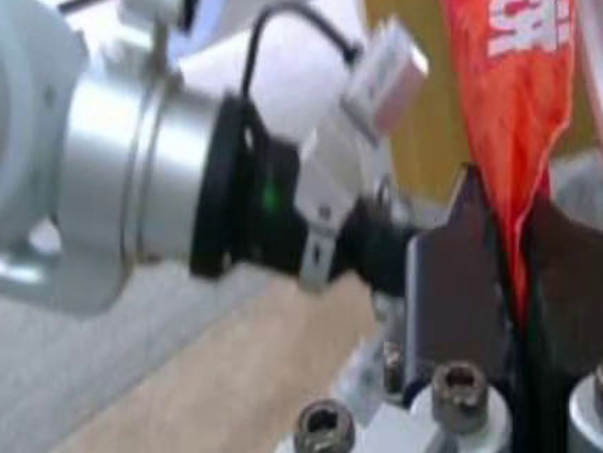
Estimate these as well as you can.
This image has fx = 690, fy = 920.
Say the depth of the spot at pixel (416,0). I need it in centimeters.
61.5 centimeters

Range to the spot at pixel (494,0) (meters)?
0.122 meters

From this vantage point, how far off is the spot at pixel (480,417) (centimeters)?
9.2 centimeters

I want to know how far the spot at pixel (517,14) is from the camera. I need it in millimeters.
121 millimeters

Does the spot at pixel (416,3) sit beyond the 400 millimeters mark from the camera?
yes

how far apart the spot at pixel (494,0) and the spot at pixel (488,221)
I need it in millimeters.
31 millimeters

